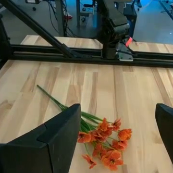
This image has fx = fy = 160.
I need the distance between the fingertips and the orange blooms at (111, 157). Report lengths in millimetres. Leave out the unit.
223
